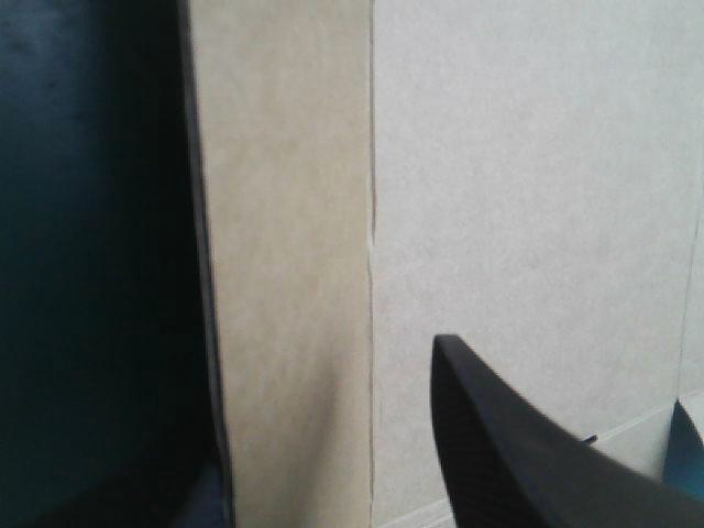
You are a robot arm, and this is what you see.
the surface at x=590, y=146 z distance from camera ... 21.7 centimetres
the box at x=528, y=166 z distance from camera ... 20.2 centimetres
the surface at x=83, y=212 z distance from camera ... 13.1 centimetres
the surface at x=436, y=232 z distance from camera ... 18.6 centimetres
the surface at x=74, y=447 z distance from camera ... 14.0 centimetres
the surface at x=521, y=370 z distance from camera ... 22.3 centimetres
